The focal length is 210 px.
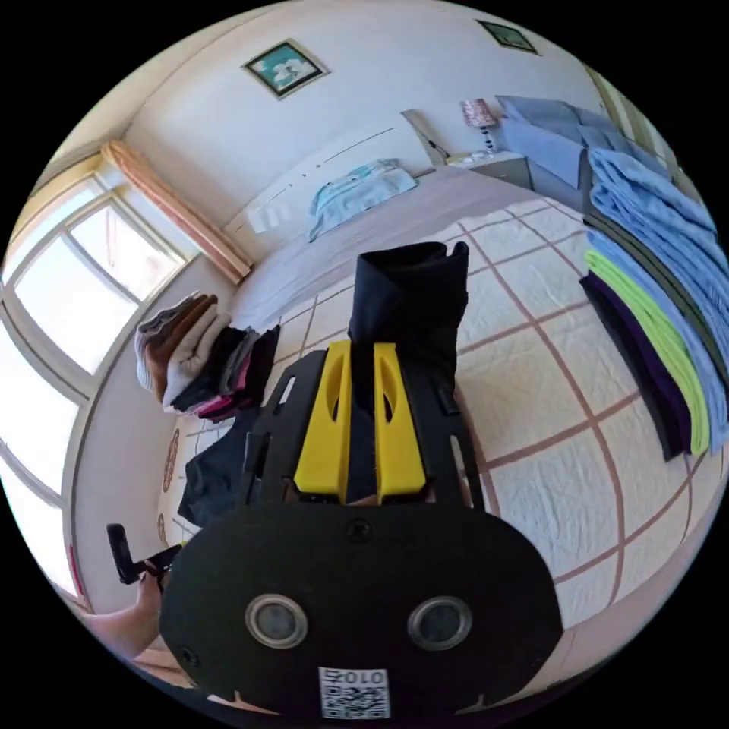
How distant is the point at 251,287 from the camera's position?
4.706ft

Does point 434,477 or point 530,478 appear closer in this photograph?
point 434,477

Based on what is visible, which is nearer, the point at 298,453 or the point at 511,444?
the point at 298,453

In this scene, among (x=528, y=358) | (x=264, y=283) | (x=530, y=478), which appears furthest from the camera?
(x=264, y=283)

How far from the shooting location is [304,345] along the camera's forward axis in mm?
599

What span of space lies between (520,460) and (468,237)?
58.5cm

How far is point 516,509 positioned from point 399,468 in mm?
262

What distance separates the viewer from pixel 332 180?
1335mm

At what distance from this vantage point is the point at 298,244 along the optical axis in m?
1.440

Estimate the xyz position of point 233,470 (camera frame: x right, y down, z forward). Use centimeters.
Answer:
(-34.9, 26.2, 46.0)

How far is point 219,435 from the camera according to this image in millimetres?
599

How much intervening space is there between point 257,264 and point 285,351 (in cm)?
173.8

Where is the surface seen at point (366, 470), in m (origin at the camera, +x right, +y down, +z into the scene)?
(0.001, 0.156, 0.311)

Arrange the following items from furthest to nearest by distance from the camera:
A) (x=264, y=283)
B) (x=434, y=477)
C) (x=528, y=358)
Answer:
(x=264, y=283), (x=528, y=358), (x=434, y=477)

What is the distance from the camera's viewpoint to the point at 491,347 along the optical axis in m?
0.323

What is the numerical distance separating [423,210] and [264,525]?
41.51 inches

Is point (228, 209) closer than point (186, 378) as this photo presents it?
No

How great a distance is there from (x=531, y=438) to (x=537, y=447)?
0.015m

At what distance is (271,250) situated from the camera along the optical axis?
178.8 cm

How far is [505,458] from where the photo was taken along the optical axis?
9.22 inches

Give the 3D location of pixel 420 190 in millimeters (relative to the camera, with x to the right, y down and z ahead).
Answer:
(318, -1051, 947)

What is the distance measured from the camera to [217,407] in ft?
1.855

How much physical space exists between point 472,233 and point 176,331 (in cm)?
88.1
